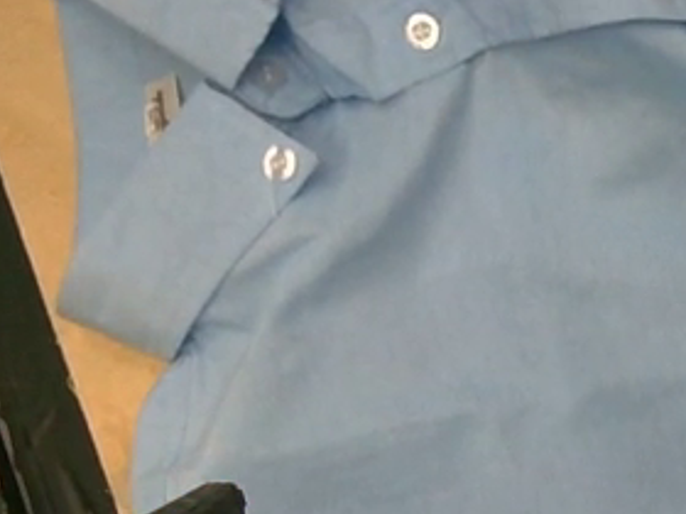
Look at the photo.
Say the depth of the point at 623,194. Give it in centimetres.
30.5 centimetres
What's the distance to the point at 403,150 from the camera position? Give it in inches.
12.6 inches
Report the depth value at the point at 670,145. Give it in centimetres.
29.9 centimetres
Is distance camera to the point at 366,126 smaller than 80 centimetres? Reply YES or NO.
YES
